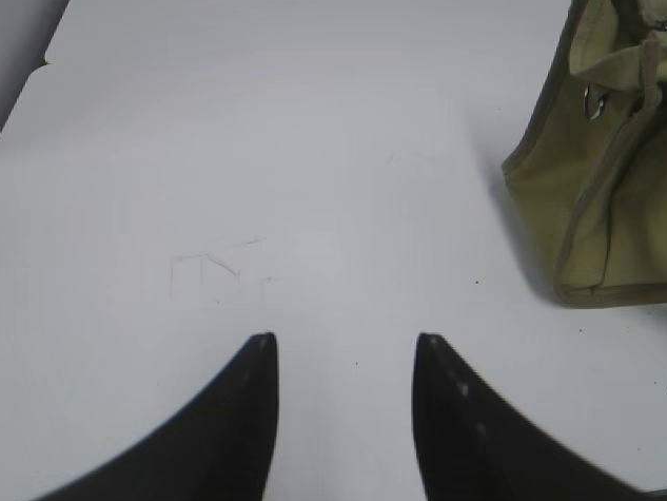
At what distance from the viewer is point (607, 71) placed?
0.310 metres

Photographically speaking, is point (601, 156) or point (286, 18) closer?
point (601, 156)

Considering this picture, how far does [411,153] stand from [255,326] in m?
0.246

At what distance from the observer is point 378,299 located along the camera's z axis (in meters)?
0.420

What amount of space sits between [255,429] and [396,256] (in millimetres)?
358

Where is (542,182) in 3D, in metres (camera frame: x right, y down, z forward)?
(0.177, -0.057, 0.440)

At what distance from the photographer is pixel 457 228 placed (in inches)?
18.26

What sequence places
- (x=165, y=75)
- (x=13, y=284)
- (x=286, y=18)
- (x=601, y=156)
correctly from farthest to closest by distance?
(x=286, y=18) → (x=165, y=75) → (x=13, y=284) → (x=601, y=156)

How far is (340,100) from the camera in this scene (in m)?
0.593

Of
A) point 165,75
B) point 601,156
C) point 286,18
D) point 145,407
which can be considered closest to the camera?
point 601,156

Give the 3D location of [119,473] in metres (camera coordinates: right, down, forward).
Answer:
(-0.027, 0.028, 0.068)

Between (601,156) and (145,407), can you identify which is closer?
(601,156)

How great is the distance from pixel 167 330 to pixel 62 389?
8.0 cm

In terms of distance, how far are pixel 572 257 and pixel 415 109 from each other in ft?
0.877

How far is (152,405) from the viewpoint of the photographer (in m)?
0.370

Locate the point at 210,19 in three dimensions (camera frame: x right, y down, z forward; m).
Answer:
(-0.174, -0.325, 0.725)

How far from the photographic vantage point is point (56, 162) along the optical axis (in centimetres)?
53.9

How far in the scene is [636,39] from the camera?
1.087ft

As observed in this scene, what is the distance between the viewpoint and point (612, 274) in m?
0.393

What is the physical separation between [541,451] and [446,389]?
0.067 ft

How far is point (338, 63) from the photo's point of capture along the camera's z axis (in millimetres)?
643

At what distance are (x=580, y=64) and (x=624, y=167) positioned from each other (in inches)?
2.81

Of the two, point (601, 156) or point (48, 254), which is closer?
point (601, 156)
